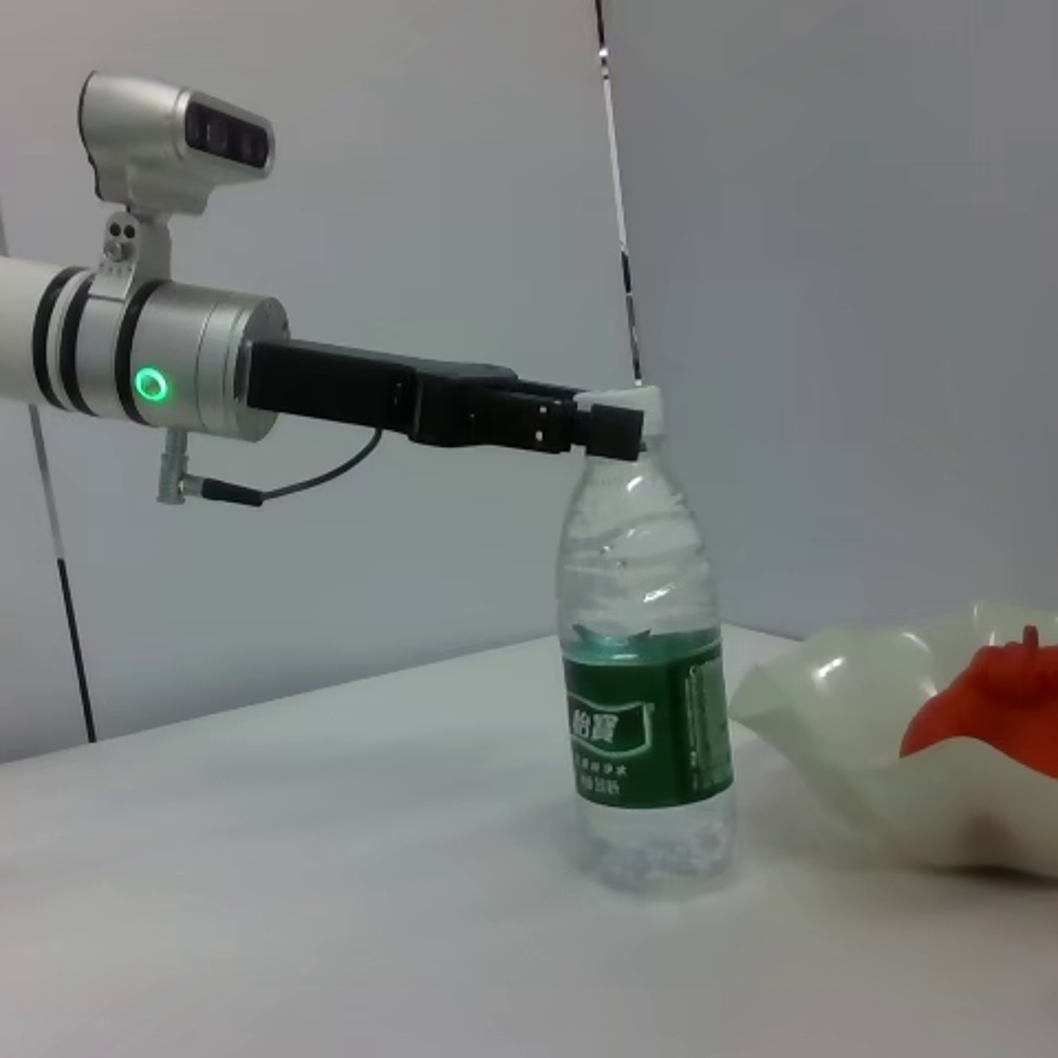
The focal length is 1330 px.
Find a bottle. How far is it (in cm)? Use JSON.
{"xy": [640, 616], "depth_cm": 47.1}
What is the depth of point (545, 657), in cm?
87.5
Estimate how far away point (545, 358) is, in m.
0.913
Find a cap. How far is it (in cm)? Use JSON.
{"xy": [649, 406], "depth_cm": 47.4}
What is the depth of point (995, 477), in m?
0.664
